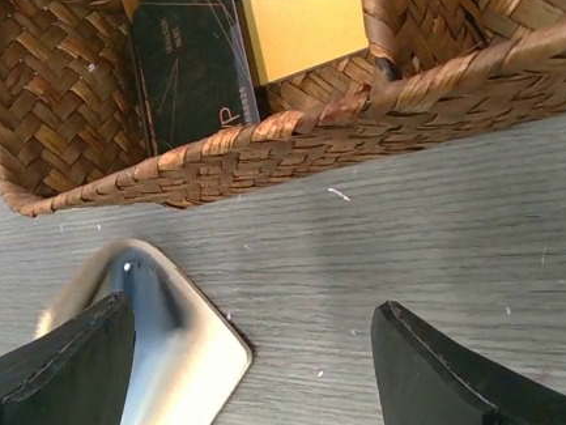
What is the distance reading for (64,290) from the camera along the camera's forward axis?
316 mm

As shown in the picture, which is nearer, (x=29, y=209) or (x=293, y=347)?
(x=29, y=209)

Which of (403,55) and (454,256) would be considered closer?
(403,55)

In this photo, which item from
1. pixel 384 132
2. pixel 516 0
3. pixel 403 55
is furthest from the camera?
pixel 516 0

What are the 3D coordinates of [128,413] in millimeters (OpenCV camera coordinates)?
(-82, 107, 290)

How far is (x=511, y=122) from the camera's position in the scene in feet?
0.526

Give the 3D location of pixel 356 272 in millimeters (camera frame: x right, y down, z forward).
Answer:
(27, 22, 207)

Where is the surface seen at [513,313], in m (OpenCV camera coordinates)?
(0.072, 0.032, 0.177)

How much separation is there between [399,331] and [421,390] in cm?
1.9

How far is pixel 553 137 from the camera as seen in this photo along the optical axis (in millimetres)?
168

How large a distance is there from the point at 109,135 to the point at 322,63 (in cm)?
9.9

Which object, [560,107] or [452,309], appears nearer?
[560,107]

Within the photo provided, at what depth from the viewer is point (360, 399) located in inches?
8.25

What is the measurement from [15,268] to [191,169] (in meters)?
0.236

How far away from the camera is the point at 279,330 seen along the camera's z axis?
23.0cm

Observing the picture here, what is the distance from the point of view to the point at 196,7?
224mm

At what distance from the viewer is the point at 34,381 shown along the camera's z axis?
0.086 m

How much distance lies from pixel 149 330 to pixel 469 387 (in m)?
0.214

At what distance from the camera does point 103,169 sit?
0.235m

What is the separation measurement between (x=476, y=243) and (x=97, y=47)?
0.175 meters

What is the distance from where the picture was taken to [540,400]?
0.082 metres

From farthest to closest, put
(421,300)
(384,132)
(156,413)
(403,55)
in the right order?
1. (156,413)
2. (421,300)
3. (384,132)
4. (403,55)

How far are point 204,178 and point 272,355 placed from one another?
0.090 m
